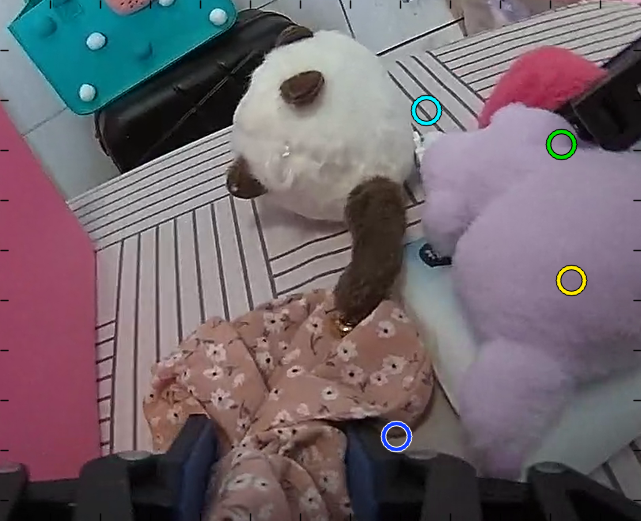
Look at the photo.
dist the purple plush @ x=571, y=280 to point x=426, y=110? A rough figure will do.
0.18 meters
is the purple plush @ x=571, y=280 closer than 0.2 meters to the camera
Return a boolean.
true
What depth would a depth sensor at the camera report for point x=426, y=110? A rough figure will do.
0.28 meters
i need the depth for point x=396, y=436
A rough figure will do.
0.14 meters
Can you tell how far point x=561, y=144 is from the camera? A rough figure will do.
0.15 meters
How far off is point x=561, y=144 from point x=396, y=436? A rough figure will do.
0.09 meters
